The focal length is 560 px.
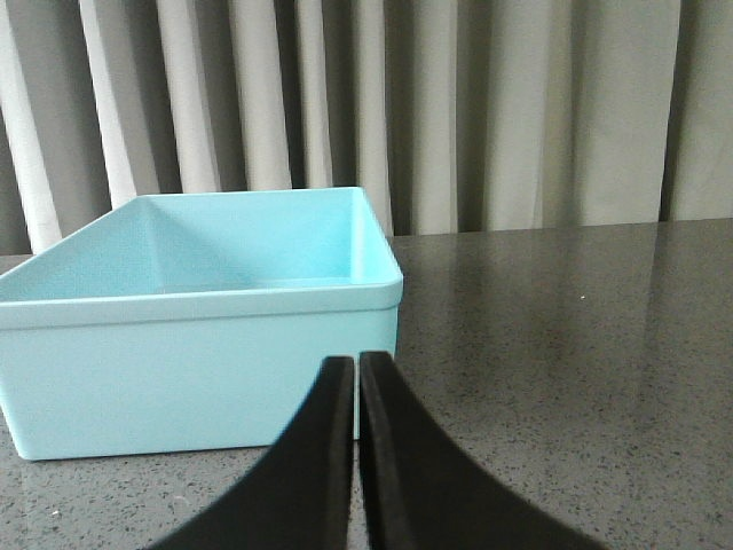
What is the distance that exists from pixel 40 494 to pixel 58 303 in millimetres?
105

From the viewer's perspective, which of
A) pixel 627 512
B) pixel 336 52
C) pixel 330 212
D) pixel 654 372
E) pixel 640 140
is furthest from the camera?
pixel 640 140

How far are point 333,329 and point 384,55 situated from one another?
0.498m

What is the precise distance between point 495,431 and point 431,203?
0.466 m

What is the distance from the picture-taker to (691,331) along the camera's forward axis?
1.544ft

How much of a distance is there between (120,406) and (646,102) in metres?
0.733

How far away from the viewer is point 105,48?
2.217 ft

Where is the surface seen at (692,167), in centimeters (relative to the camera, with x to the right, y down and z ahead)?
(45.0, -11.3, 78.5)

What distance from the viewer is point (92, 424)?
314mm

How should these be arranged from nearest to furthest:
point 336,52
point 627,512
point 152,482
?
1. point 627,512
2. point 152,482
3. point 336,52

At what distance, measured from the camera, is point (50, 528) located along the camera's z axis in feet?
0.906

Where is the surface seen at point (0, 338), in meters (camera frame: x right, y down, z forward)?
(-0.189, 0.046, 0.292)

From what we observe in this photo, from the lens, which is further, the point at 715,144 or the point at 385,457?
the point at 715,144

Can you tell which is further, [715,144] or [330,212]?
[715,144]

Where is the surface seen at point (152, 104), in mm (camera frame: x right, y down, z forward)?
(-279, -188, 735)

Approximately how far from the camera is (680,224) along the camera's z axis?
0.778 m

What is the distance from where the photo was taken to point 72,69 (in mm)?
714

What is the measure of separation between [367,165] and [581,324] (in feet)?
1.208

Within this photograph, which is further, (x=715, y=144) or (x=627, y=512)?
(x=715, y=144)

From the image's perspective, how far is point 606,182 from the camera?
2.610ft

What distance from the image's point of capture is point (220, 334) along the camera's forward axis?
0.987 feet

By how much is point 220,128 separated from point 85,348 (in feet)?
1.610

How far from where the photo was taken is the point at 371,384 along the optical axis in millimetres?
99
